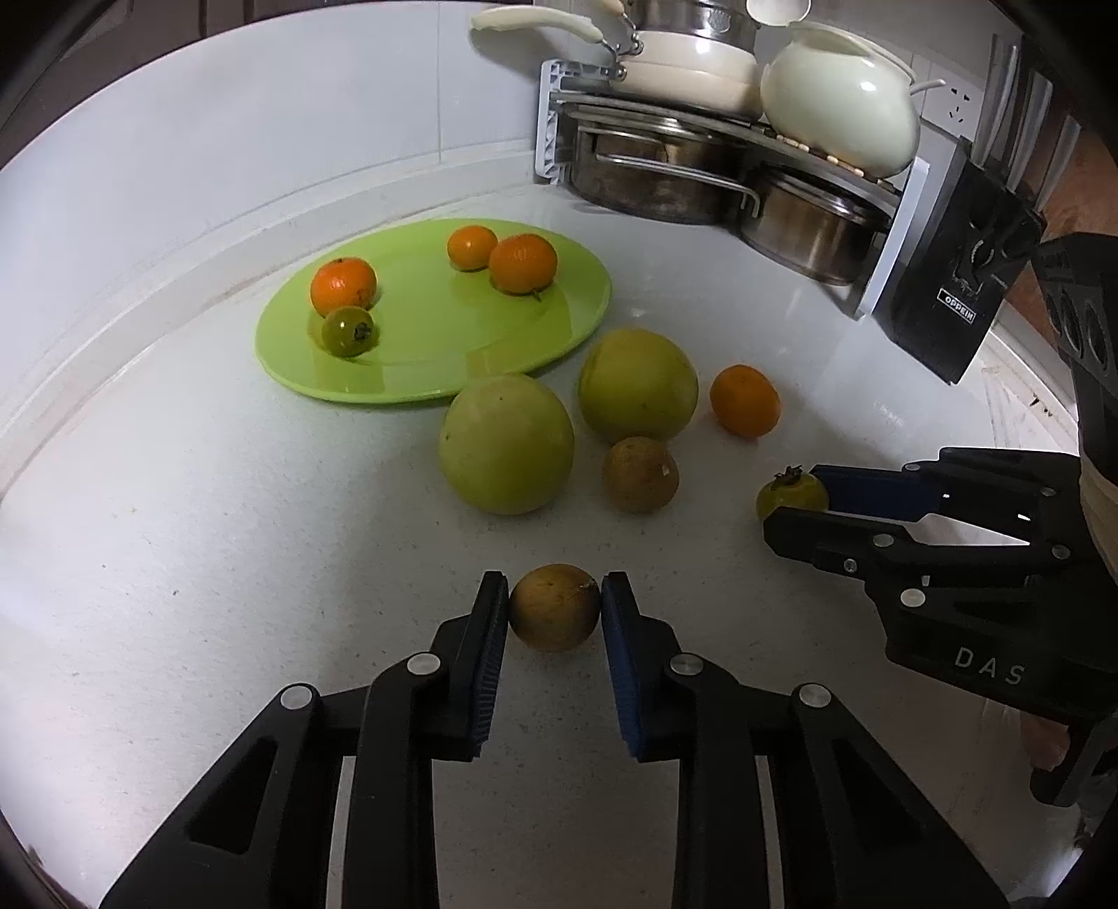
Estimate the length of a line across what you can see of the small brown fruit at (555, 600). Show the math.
Real size ≈ 2.5 cm
Edge pixels: (555, 563), (555, 652)
Size in pixels = 652 - 563 = 89 px
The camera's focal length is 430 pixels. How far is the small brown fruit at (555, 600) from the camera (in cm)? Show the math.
Depth = focal length * real size / size in pixels = 430 * 2.5 / 89 = 12.1 cm
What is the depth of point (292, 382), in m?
0.17
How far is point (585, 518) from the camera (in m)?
0.16
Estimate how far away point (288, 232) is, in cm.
28.2
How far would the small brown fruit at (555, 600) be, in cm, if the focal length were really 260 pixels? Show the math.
Depth = focal length * real size / size in pixels = 260 * 2.5 / 89 = 7.3 cm
